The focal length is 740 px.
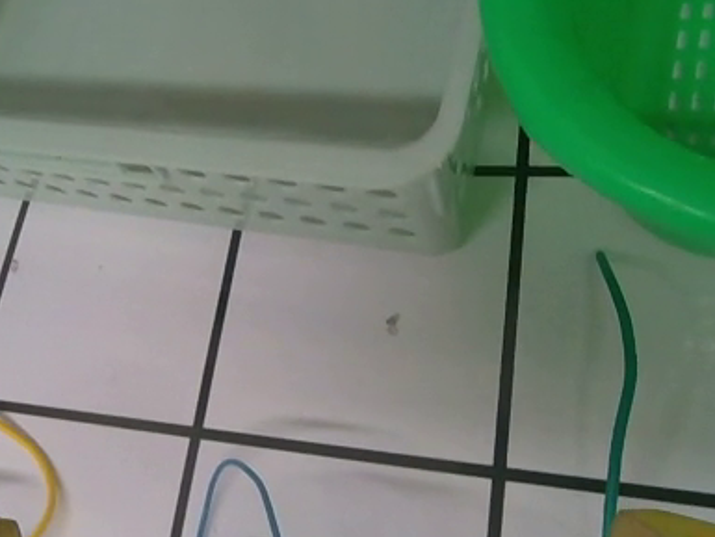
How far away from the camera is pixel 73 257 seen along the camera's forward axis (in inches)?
11.11

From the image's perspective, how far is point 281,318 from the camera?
0.253m

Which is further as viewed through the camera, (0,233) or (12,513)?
(0,233)

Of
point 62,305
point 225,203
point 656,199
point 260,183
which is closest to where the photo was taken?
point 656,199

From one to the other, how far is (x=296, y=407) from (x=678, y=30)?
179 mm

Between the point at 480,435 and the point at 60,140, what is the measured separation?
0.490 feet

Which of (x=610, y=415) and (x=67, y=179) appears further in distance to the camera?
(x=67, y=179)

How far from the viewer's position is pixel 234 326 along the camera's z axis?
25.6cm

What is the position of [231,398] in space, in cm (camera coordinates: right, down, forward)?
(-4.3, 4.4, 24.6)

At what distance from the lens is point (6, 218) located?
29.7 cm

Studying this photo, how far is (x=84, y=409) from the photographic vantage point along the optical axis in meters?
0.257

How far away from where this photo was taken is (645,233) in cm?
23.5

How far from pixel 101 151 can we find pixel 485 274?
125 millimetres

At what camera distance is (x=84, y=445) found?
252 millimetres

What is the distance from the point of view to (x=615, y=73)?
237mm

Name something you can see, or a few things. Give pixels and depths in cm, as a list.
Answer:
- pale basket [169, 15]: 31.4 cm

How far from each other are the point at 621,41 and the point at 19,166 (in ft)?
0.667

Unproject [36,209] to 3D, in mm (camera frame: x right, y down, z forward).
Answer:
(-134, -25, 295)
